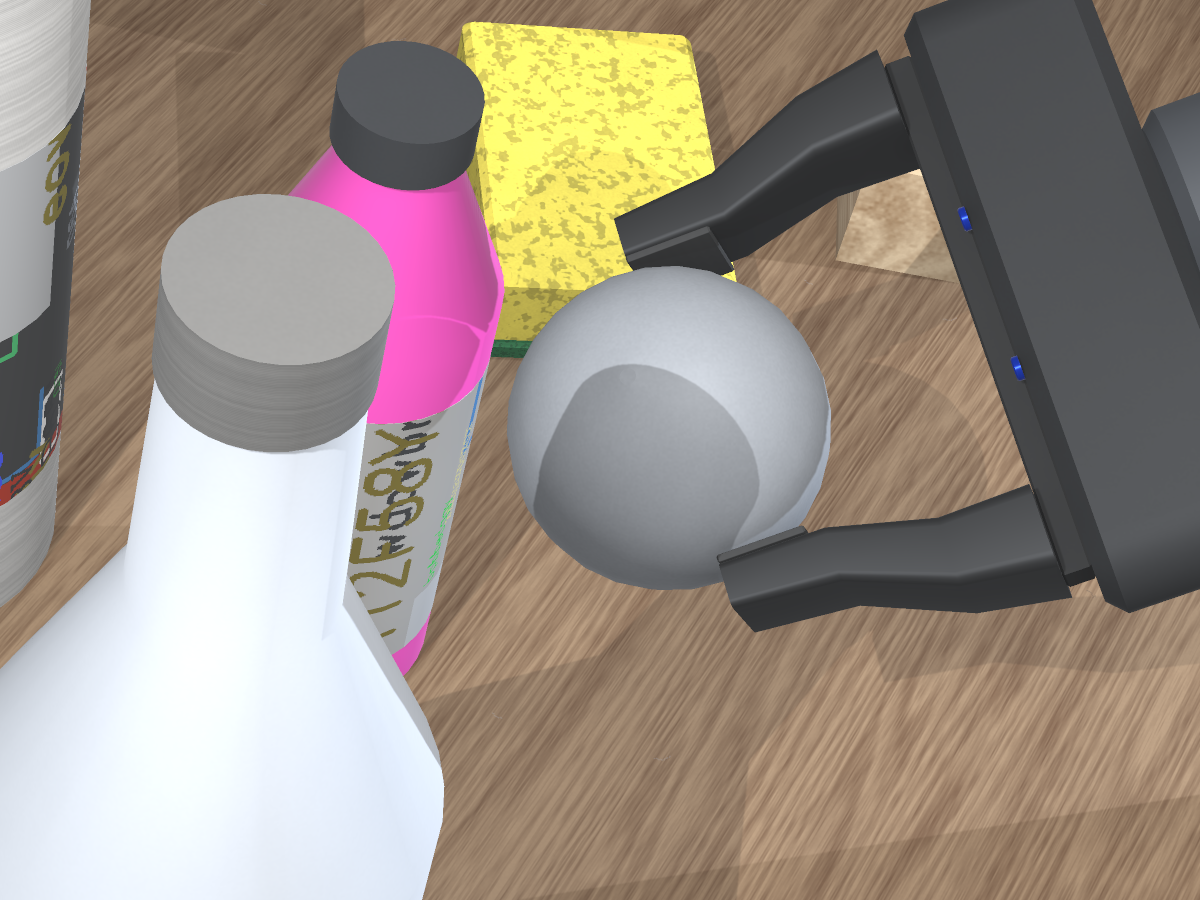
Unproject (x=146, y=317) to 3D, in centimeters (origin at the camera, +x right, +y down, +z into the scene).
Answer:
(-12.0, -3.5, 76.8)

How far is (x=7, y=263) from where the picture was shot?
1.994ft

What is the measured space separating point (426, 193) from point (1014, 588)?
0.467 feet

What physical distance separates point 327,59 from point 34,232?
0.820ft

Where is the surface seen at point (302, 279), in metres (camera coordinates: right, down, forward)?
(-0.038, -0.022, 0.373)

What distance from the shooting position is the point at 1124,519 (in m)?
0.555

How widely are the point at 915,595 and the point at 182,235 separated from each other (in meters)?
0.238

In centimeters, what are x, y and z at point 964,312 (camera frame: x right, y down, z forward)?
(10.3, -3.9, 82.7)

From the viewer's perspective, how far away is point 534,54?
81.8cm

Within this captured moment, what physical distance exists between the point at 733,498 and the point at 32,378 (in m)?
0.171

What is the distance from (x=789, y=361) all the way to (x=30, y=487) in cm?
19.7

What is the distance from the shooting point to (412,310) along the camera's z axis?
1.977 ft

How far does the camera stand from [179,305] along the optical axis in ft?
1.202

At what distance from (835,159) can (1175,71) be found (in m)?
0.345

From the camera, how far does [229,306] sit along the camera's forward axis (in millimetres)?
368

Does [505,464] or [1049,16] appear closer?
[1049,16]

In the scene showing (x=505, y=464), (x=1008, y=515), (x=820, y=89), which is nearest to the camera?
(x=1008, y=515)

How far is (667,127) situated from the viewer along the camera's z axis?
80.8 cm

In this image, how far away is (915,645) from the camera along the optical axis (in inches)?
29.31

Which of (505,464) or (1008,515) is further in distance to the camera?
(505,464)

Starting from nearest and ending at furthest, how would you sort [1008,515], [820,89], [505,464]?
[1008,515], [820,89], [505,464]

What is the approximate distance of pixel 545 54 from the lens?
81.9 cm
